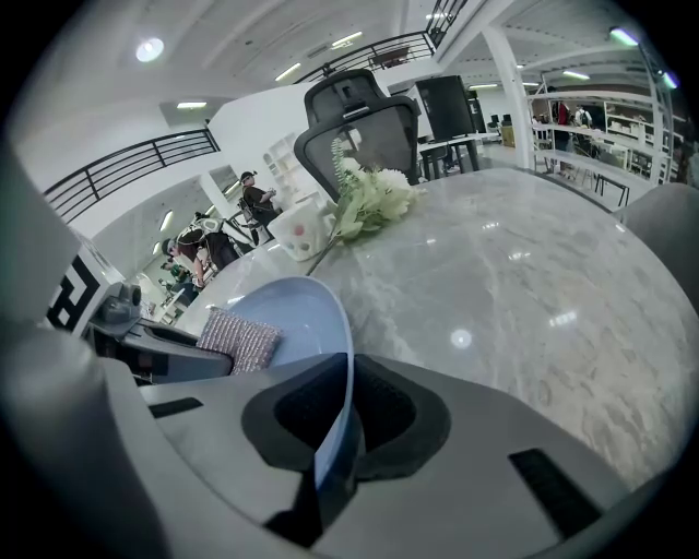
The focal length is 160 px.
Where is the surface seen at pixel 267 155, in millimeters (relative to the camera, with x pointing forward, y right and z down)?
(2940, -1846, -2594)

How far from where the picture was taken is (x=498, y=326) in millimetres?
91

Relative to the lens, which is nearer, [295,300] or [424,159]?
[295,300]

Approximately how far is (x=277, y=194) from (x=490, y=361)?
426.5cm

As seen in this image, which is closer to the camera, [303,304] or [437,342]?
[437,342]

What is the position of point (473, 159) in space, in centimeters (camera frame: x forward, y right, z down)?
(101.0, 99.9, -93.4)

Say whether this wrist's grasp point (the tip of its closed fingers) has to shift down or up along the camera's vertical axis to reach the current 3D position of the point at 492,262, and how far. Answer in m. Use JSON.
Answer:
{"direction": "up", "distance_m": 0.064}

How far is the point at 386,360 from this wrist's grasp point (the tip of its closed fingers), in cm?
3.1

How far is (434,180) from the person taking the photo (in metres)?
0.346

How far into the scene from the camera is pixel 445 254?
0.541 feet

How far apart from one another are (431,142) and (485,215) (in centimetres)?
128.5

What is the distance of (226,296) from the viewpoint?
1.248ft

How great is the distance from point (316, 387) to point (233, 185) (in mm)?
5045

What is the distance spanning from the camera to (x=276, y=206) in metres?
3.634

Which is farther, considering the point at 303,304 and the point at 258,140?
the point at 258,140

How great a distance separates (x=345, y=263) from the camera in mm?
237

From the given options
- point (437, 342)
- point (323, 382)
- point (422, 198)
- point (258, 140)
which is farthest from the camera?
point (258, 140)

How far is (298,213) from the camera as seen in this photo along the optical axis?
250 millimetres

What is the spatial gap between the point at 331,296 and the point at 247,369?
0.366 feet

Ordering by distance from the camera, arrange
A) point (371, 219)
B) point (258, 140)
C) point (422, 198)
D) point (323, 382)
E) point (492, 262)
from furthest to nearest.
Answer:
point (258, 140)
point (422, 198)
point (371, 219)
point (492, 262)
point (323, 382)

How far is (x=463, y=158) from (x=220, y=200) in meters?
4.720

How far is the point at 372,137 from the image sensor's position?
0.537 m

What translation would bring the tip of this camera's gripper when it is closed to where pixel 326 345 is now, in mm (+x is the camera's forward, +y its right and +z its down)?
(30, -15, 10)

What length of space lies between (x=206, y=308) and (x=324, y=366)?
0.524m

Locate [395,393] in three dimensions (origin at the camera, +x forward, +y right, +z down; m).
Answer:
(0.065, 0.020, 0.055)

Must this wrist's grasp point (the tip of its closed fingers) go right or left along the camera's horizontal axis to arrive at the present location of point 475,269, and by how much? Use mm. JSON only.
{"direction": "right", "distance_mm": 123}

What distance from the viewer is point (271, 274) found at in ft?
1.091
